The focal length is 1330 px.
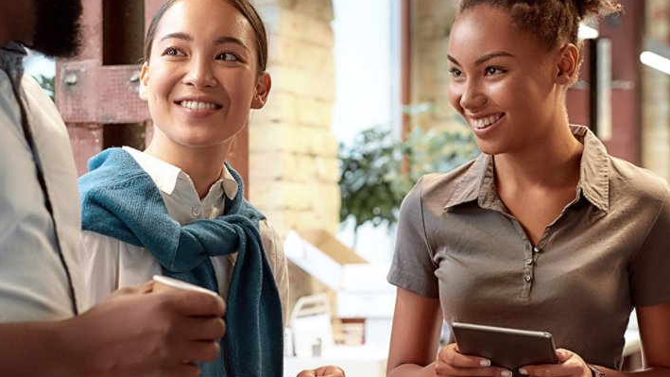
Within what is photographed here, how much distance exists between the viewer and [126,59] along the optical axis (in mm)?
3050

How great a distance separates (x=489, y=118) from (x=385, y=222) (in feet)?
18.0

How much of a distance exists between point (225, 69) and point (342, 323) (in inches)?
164

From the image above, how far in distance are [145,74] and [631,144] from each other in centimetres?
860

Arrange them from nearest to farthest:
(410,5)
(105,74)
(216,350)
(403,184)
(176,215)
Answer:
(216,350) < (176,215) < (105,74) < (403,184) < (410,5)

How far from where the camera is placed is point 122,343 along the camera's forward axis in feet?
4.06

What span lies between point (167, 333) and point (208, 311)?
0.17 ft

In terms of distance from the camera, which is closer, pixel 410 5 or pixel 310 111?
pixel 310 111

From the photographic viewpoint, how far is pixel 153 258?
1.91 meters

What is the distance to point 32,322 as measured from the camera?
1.23 m

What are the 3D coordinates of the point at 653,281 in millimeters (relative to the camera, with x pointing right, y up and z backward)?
(473, -138, -1969)

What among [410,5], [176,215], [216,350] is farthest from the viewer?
[410,5]

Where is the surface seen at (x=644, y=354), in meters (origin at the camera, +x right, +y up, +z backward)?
(0.48, -0.26, -2.04)

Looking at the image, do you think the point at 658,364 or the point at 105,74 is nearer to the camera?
the point at 658,364

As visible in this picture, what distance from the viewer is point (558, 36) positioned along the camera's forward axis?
2.03 meters

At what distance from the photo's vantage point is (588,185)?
1.99m

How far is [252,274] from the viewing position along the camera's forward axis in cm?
201

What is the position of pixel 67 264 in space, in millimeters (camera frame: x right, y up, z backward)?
(-277, -78, -1388)

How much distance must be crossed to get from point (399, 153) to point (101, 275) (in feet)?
18.3

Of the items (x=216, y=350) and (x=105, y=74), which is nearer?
(x=216, y=350)

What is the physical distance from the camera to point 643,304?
6.52ft

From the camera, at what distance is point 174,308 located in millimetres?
1252

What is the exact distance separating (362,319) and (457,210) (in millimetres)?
3710
